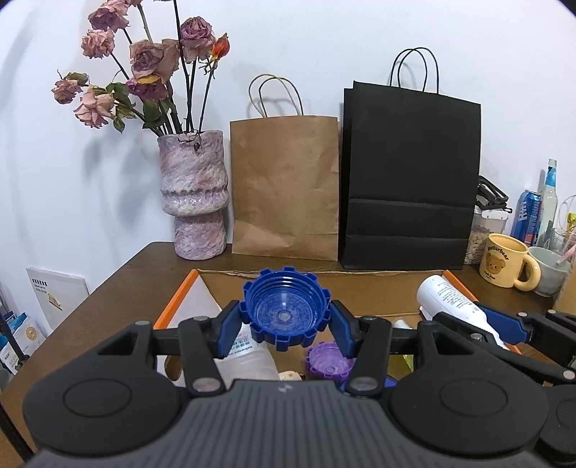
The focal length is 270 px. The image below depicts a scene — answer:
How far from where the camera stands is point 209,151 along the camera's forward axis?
44.2 cm

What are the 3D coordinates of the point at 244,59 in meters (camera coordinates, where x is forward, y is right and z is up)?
(0.461, -0.086, 0.374)

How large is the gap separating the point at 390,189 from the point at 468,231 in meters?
0.192

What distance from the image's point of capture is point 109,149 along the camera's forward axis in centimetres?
55.3

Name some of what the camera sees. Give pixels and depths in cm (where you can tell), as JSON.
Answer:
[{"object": "large blue ridged cap", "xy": [284, 310], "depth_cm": 15.7}, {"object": "black paper bag", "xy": [410, 180], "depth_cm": 42.1}, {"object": "purple cap", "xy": [329, 364], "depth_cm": 24.5}, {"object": "clear plastic bottle", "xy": [248, 356]}, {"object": "open cardboard box", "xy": [324, 277]}, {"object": "brown paper bag", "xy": [284, 187], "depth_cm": 49.1}]

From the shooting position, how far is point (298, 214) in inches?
19.62

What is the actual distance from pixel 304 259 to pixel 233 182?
0.206 metres

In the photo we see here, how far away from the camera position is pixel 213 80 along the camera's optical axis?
48.1 cm

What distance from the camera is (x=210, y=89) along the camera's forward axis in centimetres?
48.9

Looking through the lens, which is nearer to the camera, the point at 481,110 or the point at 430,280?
the point at 430,280

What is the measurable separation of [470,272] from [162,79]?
64.8 centimetres

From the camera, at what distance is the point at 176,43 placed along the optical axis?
0.957 ft

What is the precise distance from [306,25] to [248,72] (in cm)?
16.3

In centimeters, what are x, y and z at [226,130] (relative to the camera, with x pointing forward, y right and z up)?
(52.0, -12.4, 23.0)

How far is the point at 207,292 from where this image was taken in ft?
1.078

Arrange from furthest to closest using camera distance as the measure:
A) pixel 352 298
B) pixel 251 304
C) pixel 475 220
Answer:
pixel 475 220 → pixel 352 298 → pixel 251 304

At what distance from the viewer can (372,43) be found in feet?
1.395

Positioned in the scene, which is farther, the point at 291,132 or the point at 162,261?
the point at 162,261
